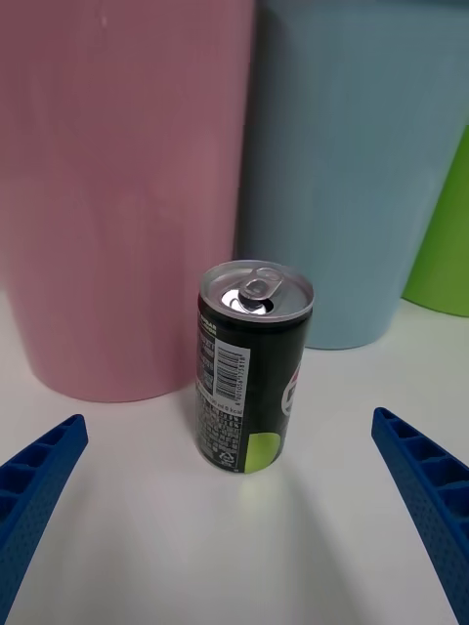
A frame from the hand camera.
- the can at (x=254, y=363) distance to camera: 16 centimeters
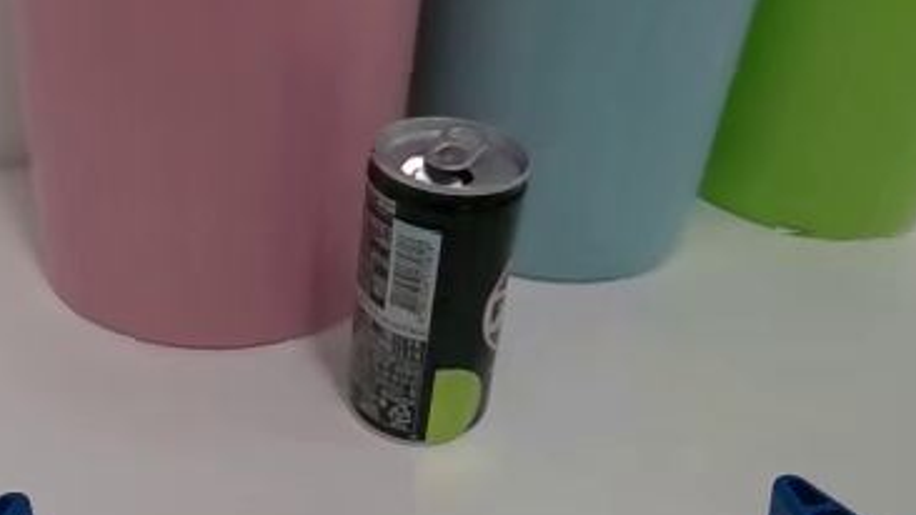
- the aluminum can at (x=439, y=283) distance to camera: 31 centimeters
